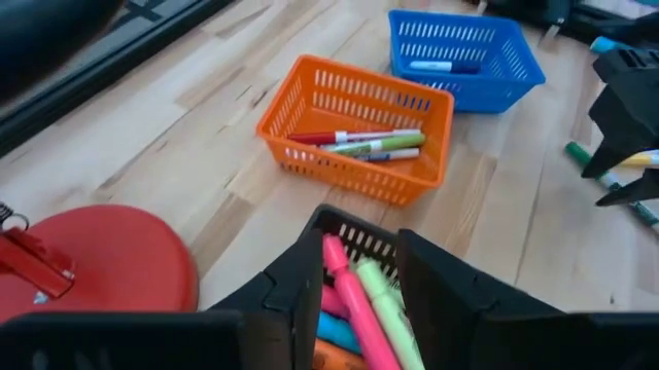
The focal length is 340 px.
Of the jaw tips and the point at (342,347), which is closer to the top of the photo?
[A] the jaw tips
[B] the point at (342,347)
A
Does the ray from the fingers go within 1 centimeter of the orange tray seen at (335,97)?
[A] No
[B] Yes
A
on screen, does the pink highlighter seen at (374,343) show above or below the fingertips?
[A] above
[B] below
B
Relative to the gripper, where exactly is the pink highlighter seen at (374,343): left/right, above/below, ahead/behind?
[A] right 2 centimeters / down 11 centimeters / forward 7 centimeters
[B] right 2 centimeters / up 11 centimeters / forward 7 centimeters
A
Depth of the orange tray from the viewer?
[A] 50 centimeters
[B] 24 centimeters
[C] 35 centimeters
C
